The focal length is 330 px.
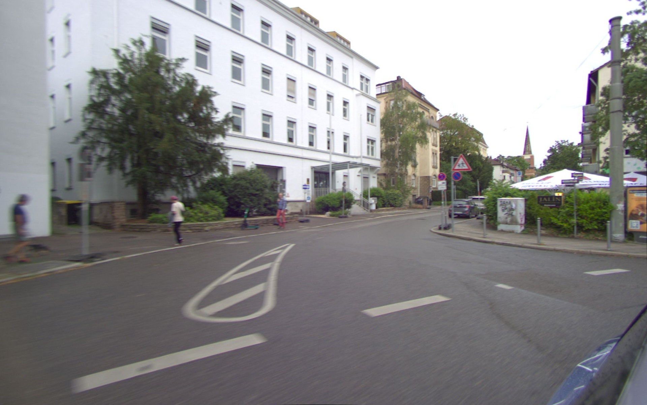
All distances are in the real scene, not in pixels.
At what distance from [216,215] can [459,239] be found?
12.0m

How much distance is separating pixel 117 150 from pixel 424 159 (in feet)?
157

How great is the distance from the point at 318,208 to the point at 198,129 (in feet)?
41.8

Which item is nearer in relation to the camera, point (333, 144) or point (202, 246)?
point (202, 246)

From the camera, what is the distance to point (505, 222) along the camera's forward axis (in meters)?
16.7

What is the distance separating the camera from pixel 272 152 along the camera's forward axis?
96.6 feet

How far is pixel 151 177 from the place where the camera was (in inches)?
710

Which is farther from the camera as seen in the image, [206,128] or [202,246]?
[206,128]

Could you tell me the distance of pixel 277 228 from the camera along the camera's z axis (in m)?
18.3

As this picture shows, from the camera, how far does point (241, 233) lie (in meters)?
15.5

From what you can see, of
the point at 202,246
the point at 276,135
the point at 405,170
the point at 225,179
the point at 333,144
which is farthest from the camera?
the point at 405,170

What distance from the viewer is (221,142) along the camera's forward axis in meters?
22.5

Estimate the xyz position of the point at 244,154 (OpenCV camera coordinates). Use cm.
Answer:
(-601, -341, 2695)

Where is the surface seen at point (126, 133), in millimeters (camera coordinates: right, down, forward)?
(-9696, -3141, 16850)

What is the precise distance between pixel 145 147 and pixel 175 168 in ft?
8.72

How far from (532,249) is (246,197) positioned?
1469 cm

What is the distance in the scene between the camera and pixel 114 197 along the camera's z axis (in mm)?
19425

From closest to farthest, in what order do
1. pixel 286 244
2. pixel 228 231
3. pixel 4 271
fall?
pixel 4 271 < pixel 286 244 < pixel 228 231

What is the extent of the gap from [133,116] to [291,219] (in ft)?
35.3

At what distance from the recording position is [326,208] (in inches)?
1165

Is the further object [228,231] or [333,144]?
[333,144]

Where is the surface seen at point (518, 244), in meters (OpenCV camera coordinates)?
(6.98, 1.54, 11.75)

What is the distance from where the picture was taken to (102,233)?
1508cm
